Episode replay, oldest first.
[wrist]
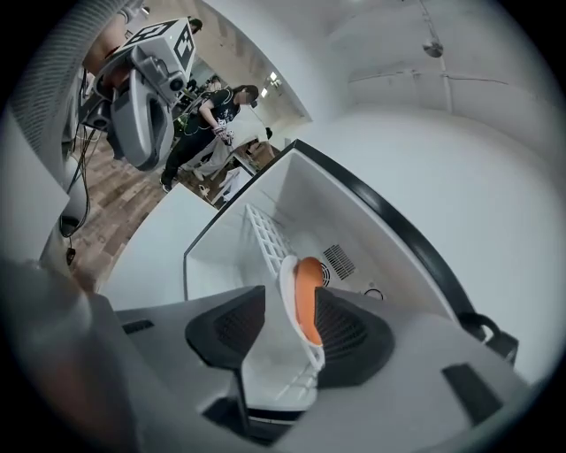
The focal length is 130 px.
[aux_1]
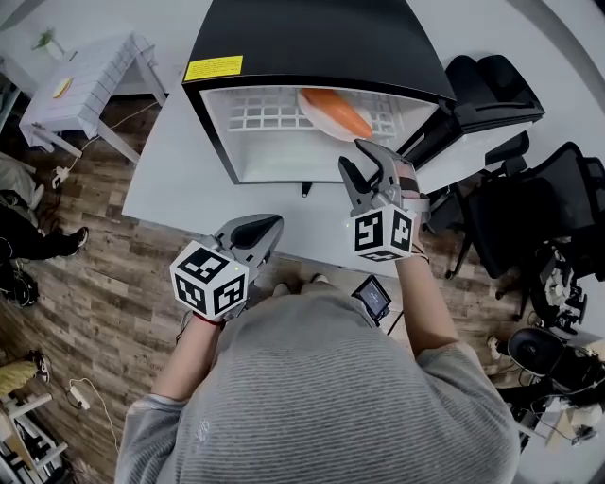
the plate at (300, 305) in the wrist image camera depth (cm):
16.2
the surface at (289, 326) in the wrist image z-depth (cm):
32.2
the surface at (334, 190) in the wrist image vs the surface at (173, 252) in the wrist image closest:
surface at (334, 190) in the wrist image
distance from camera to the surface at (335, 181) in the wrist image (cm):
17.8
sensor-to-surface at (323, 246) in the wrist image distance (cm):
36.7
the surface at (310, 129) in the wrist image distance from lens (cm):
192.6
